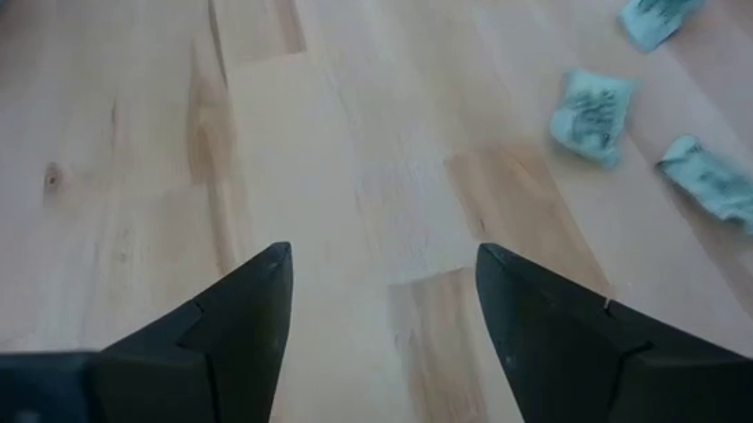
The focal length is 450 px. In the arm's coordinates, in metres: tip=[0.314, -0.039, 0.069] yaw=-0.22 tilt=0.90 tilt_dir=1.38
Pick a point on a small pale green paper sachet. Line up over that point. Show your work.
Small pale green paper sachet: pixel (739, 200)
Where the gripper would land: (380, 328)
Gap right in the picture ≈ 0.145 m
Gap up in the picture ≈ 0.047 m
Picture right, in the arm's axes = (cos(yaw), sin(yaw)) = (cos(-0.22), sin(-0.22)) = (0.976, -0.218)
Picture up, in the arm's axes = (-sin(yaw), cos(yaw)) = (0.218, 0.976)
Move = gap right * picture right + gap up * picture up = 0.145 * (0.976, -0.218) + 0.047 * (0.218, 0.976) = (0.152, 0.014) m
Goal = tip + move = (0.314, -0.039) + (0.152, 0.014) = (0.466, -0.025) m
Distance to move = sqrt(0.152^2 + 0.014^2) = 0.153 m
Lined up before moving (within 0.02 m)? 0.153 >= 0.02, so no
